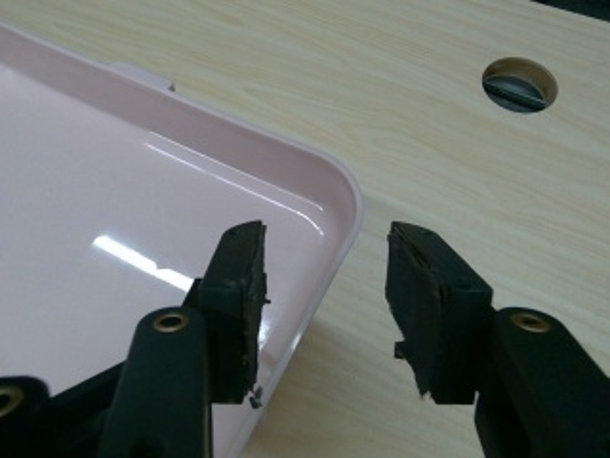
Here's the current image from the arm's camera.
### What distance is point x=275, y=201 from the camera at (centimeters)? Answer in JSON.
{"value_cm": 16.7}

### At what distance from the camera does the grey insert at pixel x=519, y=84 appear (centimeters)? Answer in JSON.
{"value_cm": 29.9}

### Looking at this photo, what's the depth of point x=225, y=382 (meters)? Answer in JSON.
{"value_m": 0.076}

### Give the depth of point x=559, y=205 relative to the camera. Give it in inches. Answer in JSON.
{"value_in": 9.9}

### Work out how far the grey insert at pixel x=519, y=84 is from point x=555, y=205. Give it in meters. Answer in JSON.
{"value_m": 0.100}

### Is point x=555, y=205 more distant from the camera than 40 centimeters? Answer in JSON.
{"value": false}

